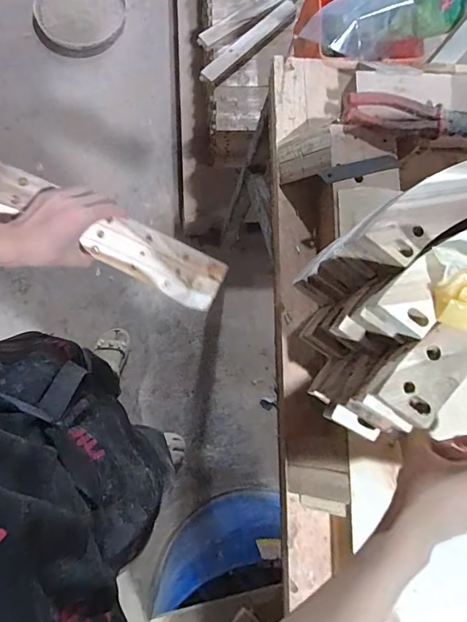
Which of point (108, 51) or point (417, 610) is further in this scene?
point (108, 51)

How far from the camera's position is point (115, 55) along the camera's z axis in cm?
142.3

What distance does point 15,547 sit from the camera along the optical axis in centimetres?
22.6

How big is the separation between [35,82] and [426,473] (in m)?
1.577

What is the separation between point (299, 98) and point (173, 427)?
3.293 feet

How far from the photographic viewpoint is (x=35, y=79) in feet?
4.449

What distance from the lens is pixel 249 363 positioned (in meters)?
1.364

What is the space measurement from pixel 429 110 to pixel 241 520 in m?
0.939

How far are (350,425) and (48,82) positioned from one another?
1.516 m

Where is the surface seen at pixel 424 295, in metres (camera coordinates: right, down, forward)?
(0.138, -0.013, 0.334)

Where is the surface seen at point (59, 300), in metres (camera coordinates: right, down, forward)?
(-0.540, -0.035, 1.271)

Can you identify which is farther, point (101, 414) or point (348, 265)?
point (101, 414)

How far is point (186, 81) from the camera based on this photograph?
130.8 cm

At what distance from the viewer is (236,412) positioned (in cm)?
133.6

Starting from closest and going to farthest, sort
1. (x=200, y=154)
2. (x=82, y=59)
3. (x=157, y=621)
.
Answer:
(x=157, y=621) < (x=200, y=154) < (x=82, y=59)

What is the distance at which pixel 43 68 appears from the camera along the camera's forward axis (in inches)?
53.65

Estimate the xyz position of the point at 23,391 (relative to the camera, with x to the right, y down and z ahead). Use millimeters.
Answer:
(-204, 78, 400)

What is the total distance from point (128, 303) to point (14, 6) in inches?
44.95

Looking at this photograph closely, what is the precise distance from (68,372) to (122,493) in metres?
0.137

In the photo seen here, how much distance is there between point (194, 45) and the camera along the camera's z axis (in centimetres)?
128.7

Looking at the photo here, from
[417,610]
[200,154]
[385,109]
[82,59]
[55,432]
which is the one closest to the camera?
[55,432]

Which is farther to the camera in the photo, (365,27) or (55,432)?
(365,27)

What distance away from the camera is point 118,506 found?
42.8 cm
